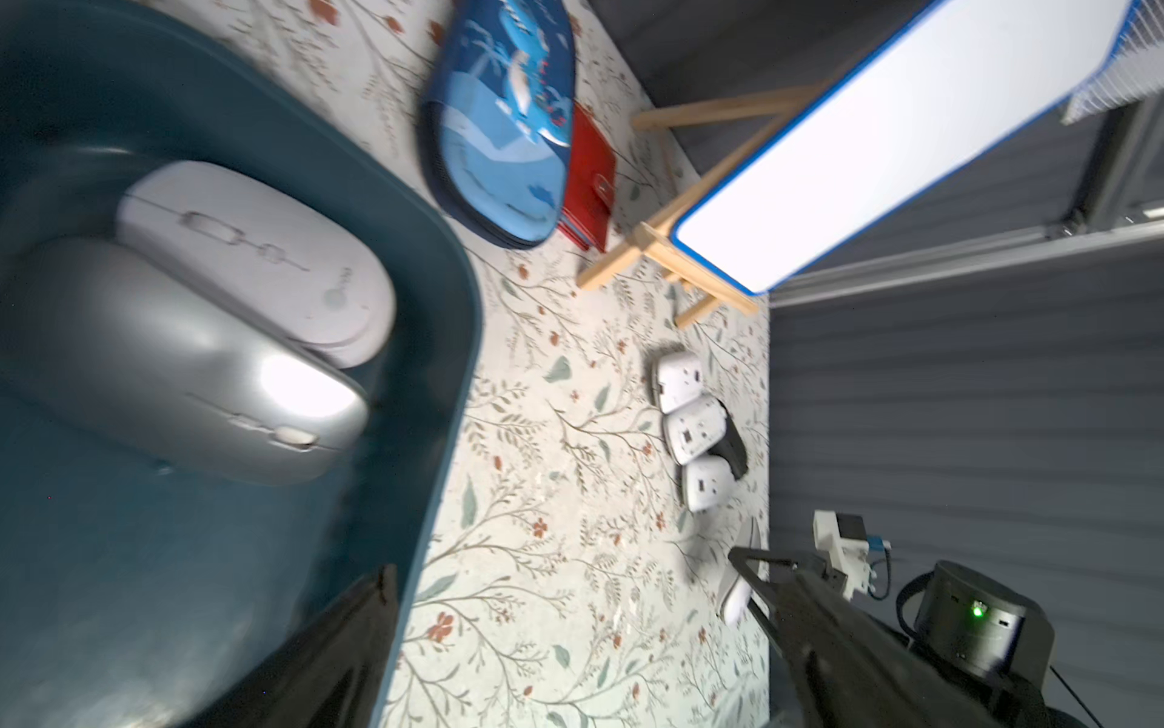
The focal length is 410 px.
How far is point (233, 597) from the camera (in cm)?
16.6
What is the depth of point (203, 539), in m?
0.161
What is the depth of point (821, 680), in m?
0.081
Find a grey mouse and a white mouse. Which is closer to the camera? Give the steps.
Grey mouse: pixel (143, 362), depth ≈ 12.6 cm
White mouse: pixel (240, 241), depth ≈ 15.9 cm
Compare the depths: 12.6 < 15.9
Closer to the camera: grey mouse
